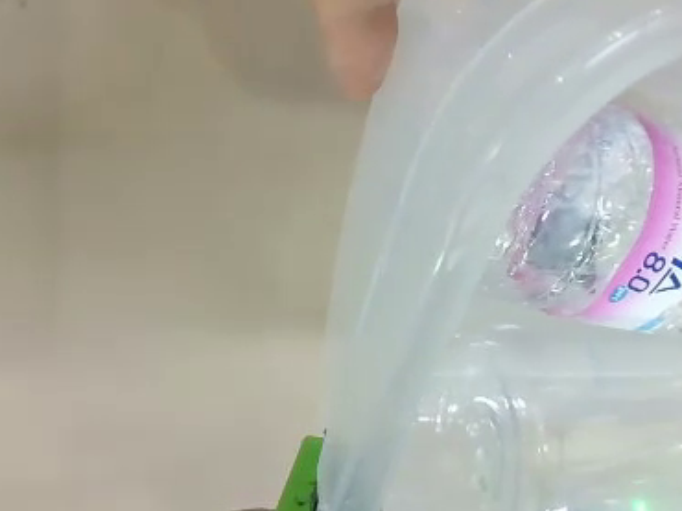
[request] Please tell me whether the point at (231, 183) or the point at (107, 476) is farther from the camera.
Options: the point at (107, 476) | the point at (231, 183)
[reply] the point at (107, 476)
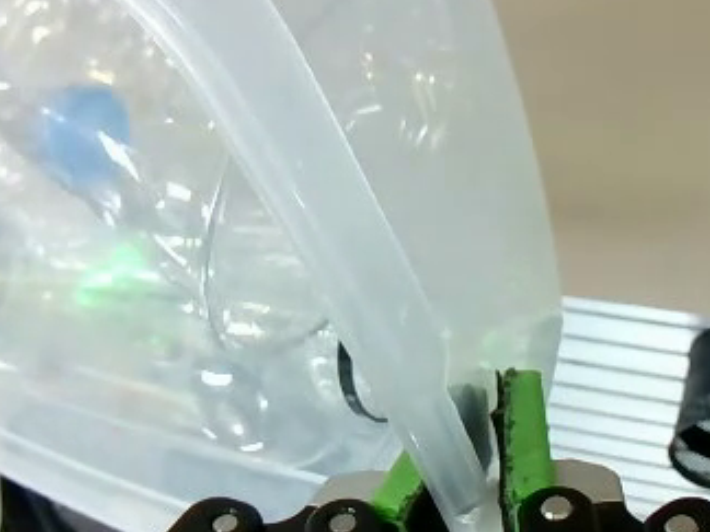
[request] Please tell me whether the point at (590, 454) or the point at (505, 31) is farther from the camera.
Options: the point at (505, 31) | the point at (590, 454)
[reply] the point at (590, 454)
